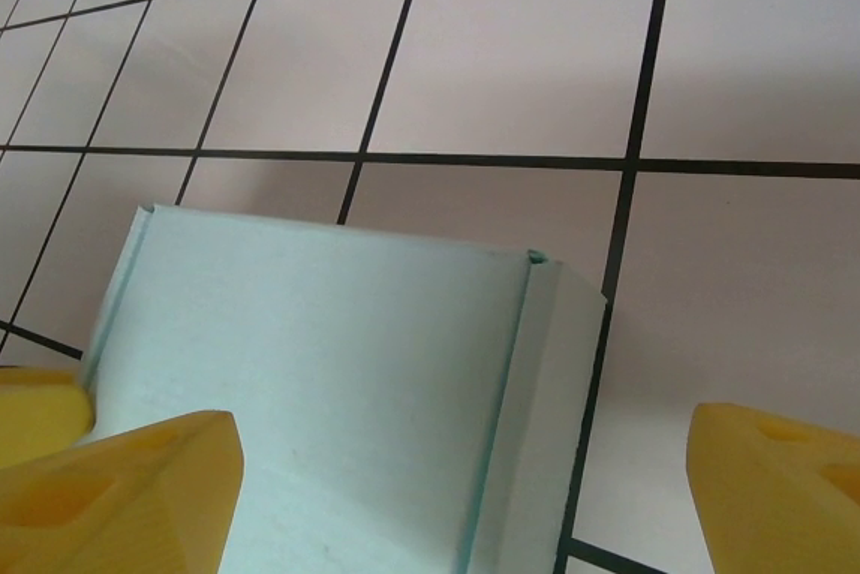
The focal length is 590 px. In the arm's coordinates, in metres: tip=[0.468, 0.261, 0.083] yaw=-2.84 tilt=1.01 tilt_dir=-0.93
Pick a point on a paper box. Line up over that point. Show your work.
Paper box: pixel (400, 378)
Going straight down, the gripper lands at: (533, 453)
Error right in the image ≈ -0.027 m
Error up in the image ≈ 0.017 m
Image right, in the arm's axes = (cos(yaw), sin(yaw)) = (cos(-2.84), sin(-2.84)) = (-0.955, -0.297)
Image up, in the arm's axes = (-sin(yaw), cos(yaw)) = (0.297, -0.955)
Move = error right · image right + error up · image up = -0.027 · (-0.955, -0.297) + 0.017 · (0.297, -0.955) = (0.031, -0.008) m
Target = tip + move = (0.468, 0.261) + (0.031, -0.008) = (0.499, 0.253) m
Distance to move = √(0.031² + (-0.008)²) = 0.032 m
Already lined up (within 0.02 m)? 0.032 ≥ 0.02, so no
